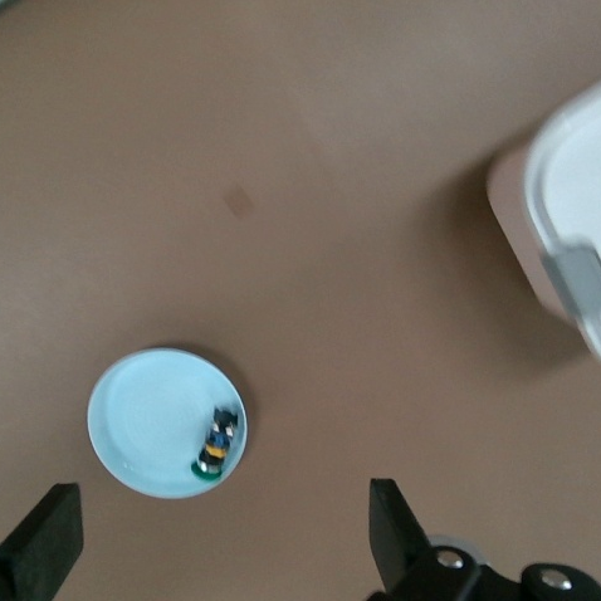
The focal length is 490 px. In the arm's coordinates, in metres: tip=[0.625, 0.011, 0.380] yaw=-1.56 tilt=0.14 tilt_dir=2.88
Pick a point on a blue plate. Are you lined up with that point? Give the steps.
Blue plate: at (143, 419)
Going straight down, the gripper lands at: (263, 282)
Error right in the image ≈ -0.145 m
Error up in the image ≈ -0.162 m
Image right, in the arm's axes = (cos(yaw), sin(yaw)) = (cos(-1.56), sin(-1.56)) = (0.011, -1.000)
Image up, in the arm's axes = (-sin(yaw), cos(yaw)) = (1.000, 0.011)
Move = error right · image right + error up · image up = -0.145 · (0.011, -1.000) + (-0.162) · (1.000, 0.011) = (-0.164, 0.143) m
Target = tip + move = (0.625, 0.011) + (-0.164, 0.143) = (0.461, 0.154) m
Distance to move = √((-0.164)² + 0.143²) = 0.218 m
Lined up (within 0.02 m)? 0.218 ≥ 0.02, so no
